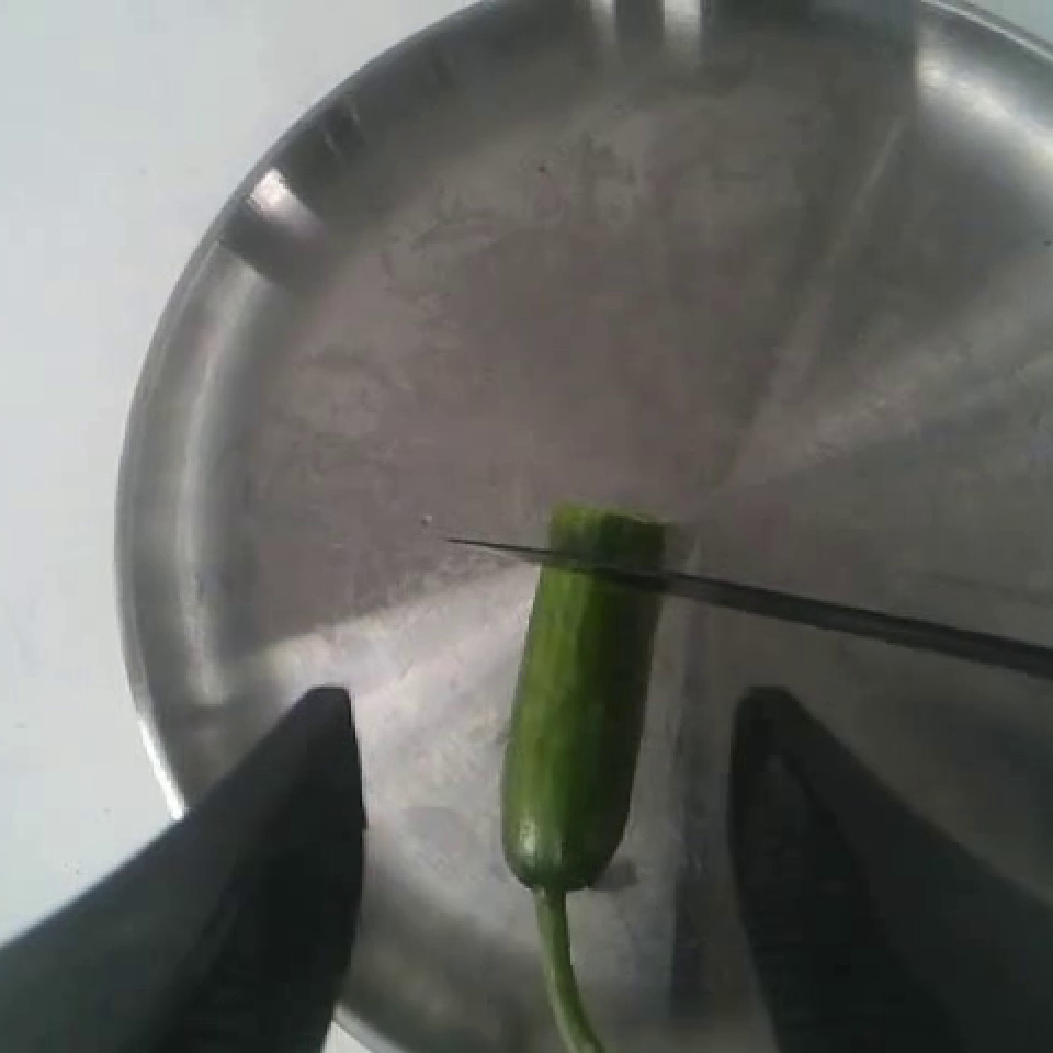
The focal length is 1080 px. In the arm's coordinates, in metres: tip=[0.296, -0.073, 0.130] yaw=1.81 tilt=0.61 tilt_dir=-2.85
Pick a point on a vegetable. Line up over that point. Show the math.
Vegetable: at (580, 700)
Where the gripper would land: (559, 763)
Gap right in the picture ≈ 0.004 m
Gap up in the picture ≈ 0.010 m
Picture right, in the arm's axes = (cos(yaw), sin(yaw)) = (cos(1.81), sin(1.81)) = (-0.237, 0.972)
Picture up, in the arm's axes = (-sin(yaw), cos(yaw)) = (-0.972, -0.237)
Move = gap right · picture right + gap up · picture up = 0.004 · (-0.237, 0.972) + 0.010 · (-0.972, -0.237) = (-0.011, 0.002) m
Target = tip + move = (0.296, -0.073) + (-0.011, 0.002) = (0.285, -0.071) m
Distance to move = √((-0.011)² + 0.002²) = 0.011 m
Lined up before the move (within 0.02 m)? 0.011 < 0.02, so yes
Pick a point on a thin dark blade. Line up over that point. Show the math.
Thin dark blade: at (821, 615)
Where the gripper would land: (559, 763)
Gap right in the picture ≈ 0.057 m
Gap up in the picture ≈ 0.030 m
Picture right, in the arm's axes = (cos(yaw), sin(yaw)) = (cos(1.81), sin(1.81)) = (-0.237, 0.972)
Picture up, in the arm's axes = (-sin(yaw), cos(yaw)) = (-0.972, -0.237)
Move = gap right · picture right + gap up · picture up = 0.057 · (-0.237, 0.972) + 0.030 · (-0.972, -0.237) = (-0.043, 0.048) m
Target = tip + move = (0.296, -0.073) + (-0.043, 0.048) = (0.253, -0.025) m
Distance to move = √((-0.043)² + 0.048²) = 0.064 m
Lined up before the move (within 0.02 m)? 0.064 ≥ 0.02, so no
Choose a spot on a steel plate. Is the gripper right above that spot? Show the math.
Steel plate: at (490, 284)
Where the gripper would land: (559, 763)
Gap right in the picture ≈ -0.016 m
Gap up in the picture ≈ 0.111 m
Picture right, in the arm's axes = (cos(yaw), sin(yaw)) = (cos(1.81), sin(1.81)) = (-0.237, 0.972)
Picture up, in the arm's axes = (-sin(yaw), cos(yaw)) = (-0.972, -0.237)
Move = gap right · picture right + gap up · picture up = -0.016 · (-0.237, 0.972) + 0.111 · (-0.972, -0.237) = (-0.104, -0.042) m
Target = tip + move = (0.296, -0.073) + (-0.104, -0.042) = (0.192, -0.115) m
Distance to move = √((-0.104)² + (-0.042)²) = 0.112 m
Lined up (within 0.02 m)? 0.112 ≥ 0.02, so no
